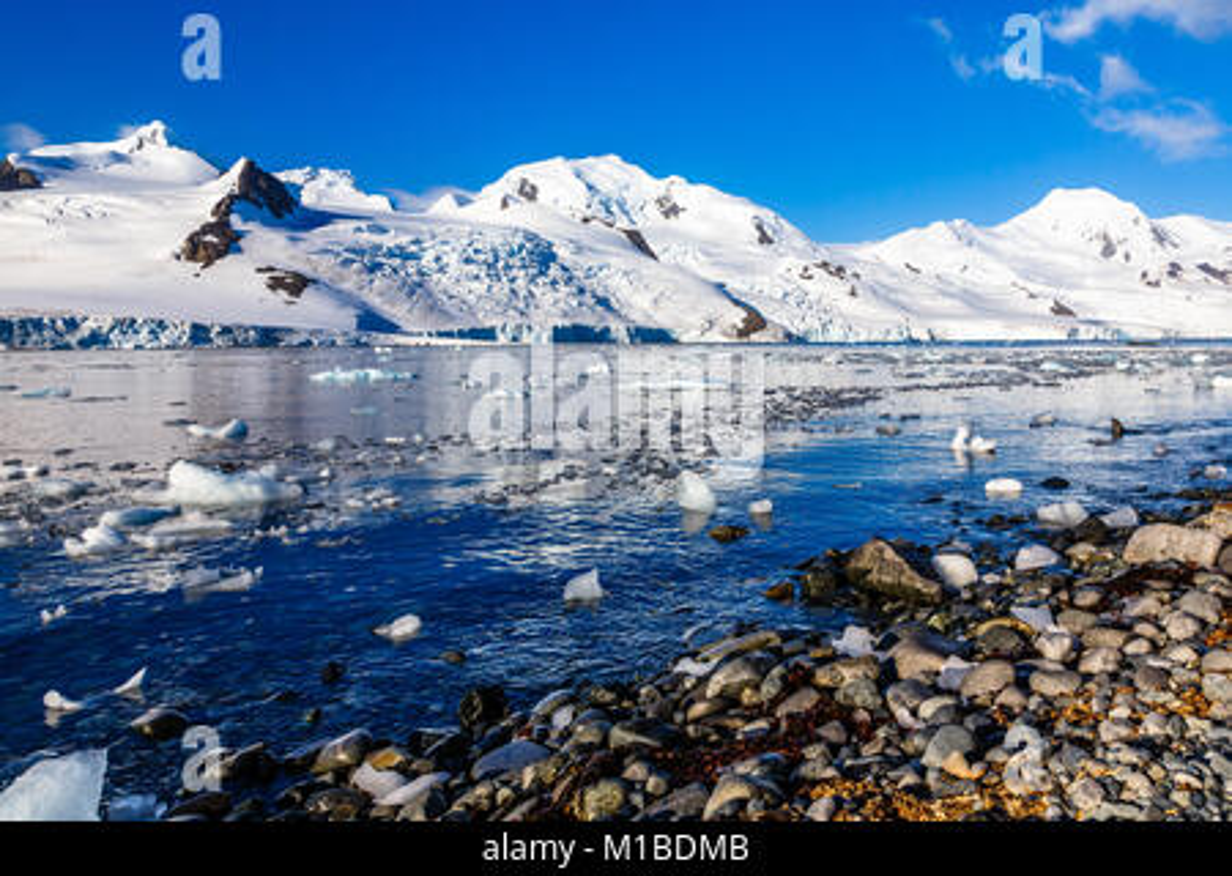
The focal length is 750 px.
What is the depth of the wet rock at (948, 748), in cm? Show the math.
Edge pixels: (921, 761), (974, 739)
Real size ≈ 30.7 cm
Apparent size = sqrt((974 - 921)^2 + (761 - 739)^2) = 57 px
Distance = focal length * real size / apparent size = 750 * 30.7 / 57 = 403.9 cm
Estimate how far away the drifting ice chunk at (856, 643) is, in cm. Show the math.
Edge pixels: (832, 641), (876, 641)
Real size ≈ 36.8 cm
Apparent size = 876 - 832 = 44 px
Distance = focal length * real size / apparent size = 750 * 36.8 / 44 = 627.3 cm
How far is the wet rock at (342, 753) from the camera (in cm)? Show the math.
Edge pixels: (313, 766), (371, 740)
Real size ≈ 41.5 cm
Apparent size = sqrt((371 - 313)^2 + (766 - 740)^2) = 64 px
Distance = focal length * real size / apparent size = 750 * 41.5 / 64 = 486.3 cm
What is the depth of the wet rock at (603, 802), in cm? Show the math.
Edge pixels: (579, 799), (628, 799)
Real size ≈ 26.4 cm
Apparent size = 628 - 579 = 49 px
Distance = focal length * real size / apparent size = 750 * 26.4 / 49 = 404.1 cm
